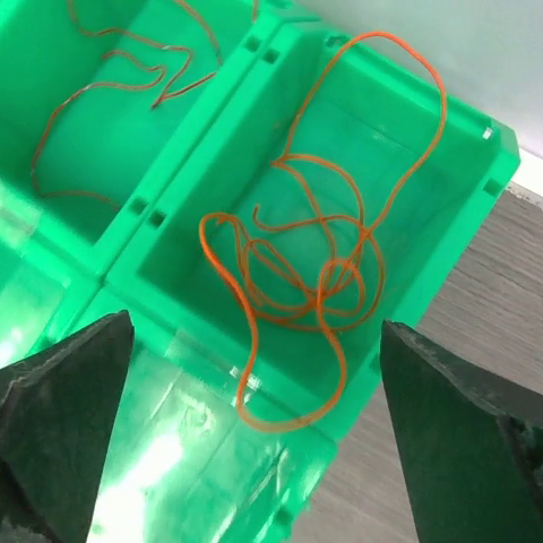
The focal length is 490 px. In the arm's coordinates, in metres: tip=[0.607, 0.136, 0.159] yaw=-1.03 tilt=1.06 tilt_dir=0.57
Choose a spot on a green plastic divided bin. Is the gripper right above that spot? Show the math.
Green plastic divided bin: pixel (368, 125)
Where the gripper would land: (260, 338)
Gap right in the image ≈ 0.060 m
Gap up in the image ≈ 0.129 m
Image right, in the arm's axes = (cos(yaw), sin(yaw)) = (cos(-1.03), sin(-1.03)) = (0.515, -0.857)
Image up, in the arm's axes = (-sin(yaw), cos(yaw)) = (0.857, 0.515)
Move = gap right × image right + gap up × image up = 0.060 × (0.515, -0.857) + 0.129 × (0.857, 0.515) = (0.141, 0.015) m
New position = tip + move = (0.607, 0.136) + (0.141, 0.015) = (0.748, 0.151) m
Length of the move = √(0.141² + 0.015²) = 0.142 m
Lined up (within 0.02 m)? 0.142 ≥ 0.02, so no
